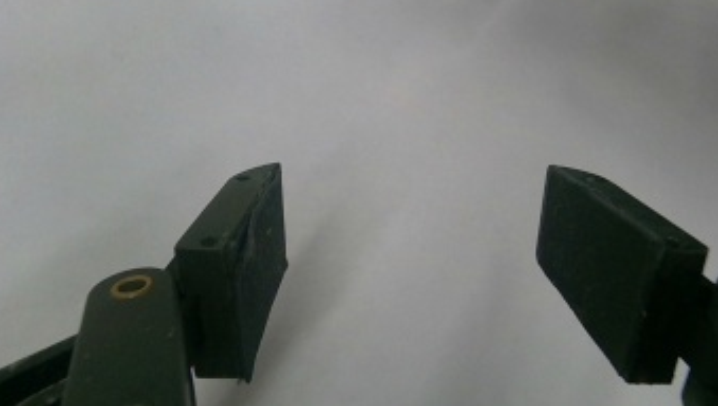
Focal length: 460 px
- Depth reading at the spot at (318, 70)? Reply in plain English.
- 17.5 cm from the camera.
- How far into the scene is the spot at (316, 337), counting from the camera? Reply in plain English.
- Its depth is about 13.9 cm.
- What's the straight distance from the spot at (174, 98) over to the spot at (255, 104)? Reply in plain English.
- Roughly 2.7 cm in a straight line.
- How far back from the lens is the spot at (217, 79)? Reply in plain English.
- Depth: 16.2 cm.
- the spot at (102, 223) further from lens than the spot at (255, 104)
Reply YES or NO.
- NO
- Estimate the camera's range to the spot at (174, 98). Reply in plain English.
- Its depth is about 15.6 cm.
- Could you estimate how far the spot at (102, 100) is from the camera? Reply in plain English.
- Its depth is about 14.9 cm.
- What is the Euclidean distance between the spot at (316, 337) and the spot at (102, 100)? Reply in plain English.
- approx 10.2 cm
